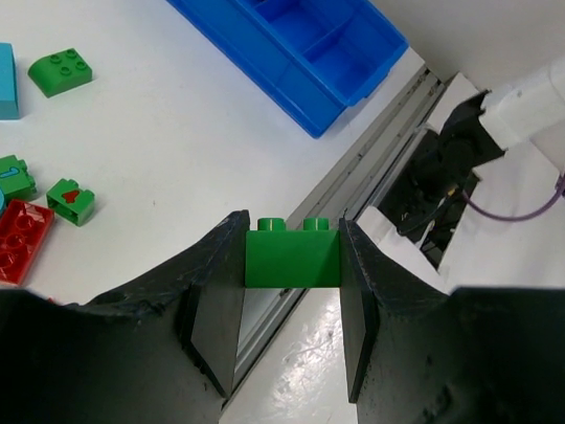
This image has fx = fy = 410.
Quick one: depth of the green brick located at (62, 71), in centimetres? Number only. 39.4
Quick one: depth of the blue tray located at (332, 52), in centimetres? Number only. 62.4
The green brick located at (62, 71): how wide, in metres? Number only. 0.050
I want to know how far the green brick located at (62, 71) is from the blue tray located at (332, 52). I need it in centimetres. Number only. 36.8
